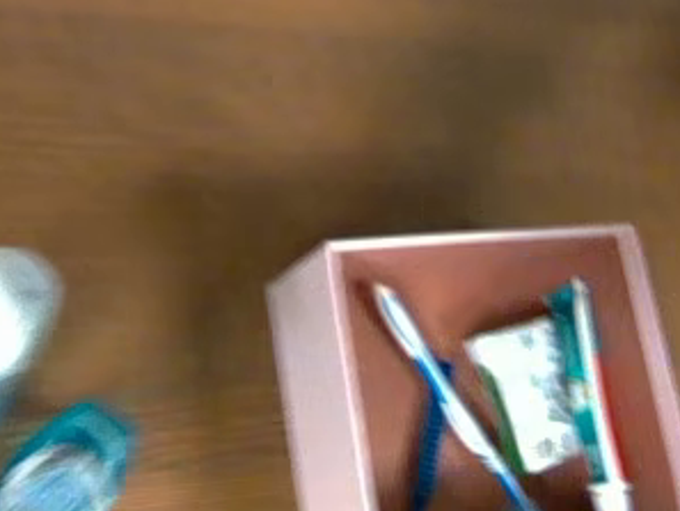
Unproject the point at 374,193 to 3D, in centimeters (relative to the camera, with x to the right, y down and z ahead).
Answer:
(2.1, -3.9, 49.0)

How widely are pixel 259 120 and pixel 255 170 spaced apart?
0.04 metres

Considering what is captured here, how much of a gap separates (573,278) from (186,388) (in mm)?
250

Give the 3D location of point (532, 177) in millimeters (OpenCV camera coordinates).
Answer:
(134, -54, 544)

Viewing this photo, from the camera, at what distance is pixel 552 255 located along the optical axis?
46.8 centimetres

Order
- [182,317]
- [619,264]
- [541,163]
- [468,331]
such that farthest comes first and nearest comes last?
[541,163], [468,331], [619,264], [182,317]

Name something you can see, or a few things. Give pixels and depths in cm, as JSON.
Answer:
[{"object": "teal bottle", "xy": [46, 496], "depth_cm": 20.7}, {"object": "container", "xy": [319, 491], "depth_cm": 38.4}]

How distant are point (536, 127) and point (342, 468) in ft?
1.04

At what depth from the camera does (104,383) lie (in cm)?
38.9

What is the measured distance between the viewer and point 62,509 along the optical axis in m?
0.21

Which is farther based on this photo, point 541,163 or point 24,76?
point 541,163

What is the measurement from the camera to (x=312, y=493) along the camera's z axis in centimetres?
39.2

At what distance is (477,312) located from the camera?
0.49 m

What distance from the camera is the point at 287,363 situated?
1.381 feet

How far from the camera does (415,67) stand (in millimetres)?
532

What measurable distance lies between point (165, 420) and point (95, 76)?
0.21 m

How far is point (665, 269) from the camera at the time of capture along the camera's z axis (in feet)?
1.86

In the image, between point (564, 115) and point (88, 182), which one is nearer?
point (88, 182)
